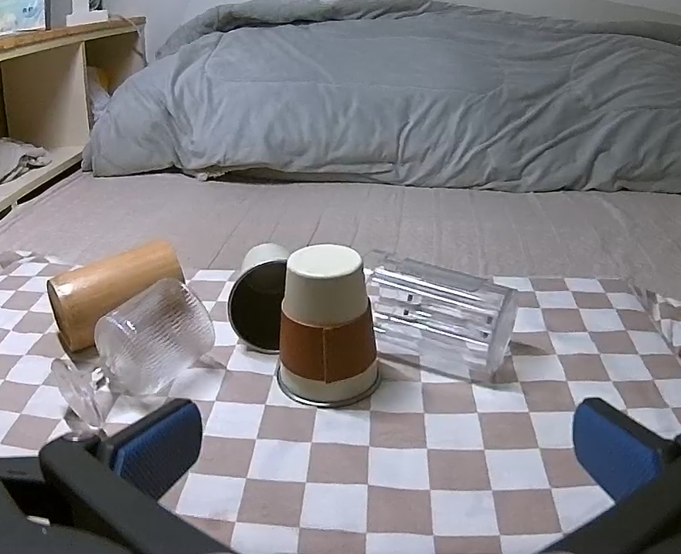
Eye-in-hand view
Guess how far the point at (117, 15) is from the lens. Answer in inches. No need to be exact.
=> About 52 inches from the camera.
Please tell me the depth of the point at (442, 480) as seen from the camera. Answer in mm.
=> 362 millimeters from the camera.
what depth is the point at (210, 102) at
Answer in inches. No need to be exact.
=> That's 44 inches.
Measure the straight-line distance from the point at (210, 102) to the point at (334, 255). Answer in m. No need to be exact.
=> approx 0.83 meters
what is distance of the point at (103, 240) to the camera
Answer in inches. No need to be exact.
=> 34 inches or so.
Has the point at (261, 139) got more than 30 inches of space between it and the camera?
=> yes
